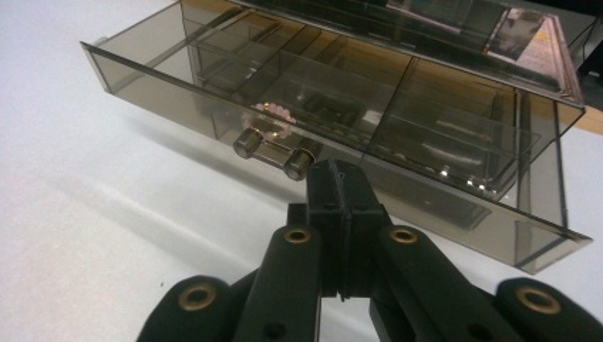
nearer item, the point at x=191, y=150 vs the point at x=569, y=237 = the point at x=569, y=237
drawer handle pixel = x=275, y=151
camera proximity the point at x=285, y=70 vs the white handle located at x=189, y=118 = not in the image
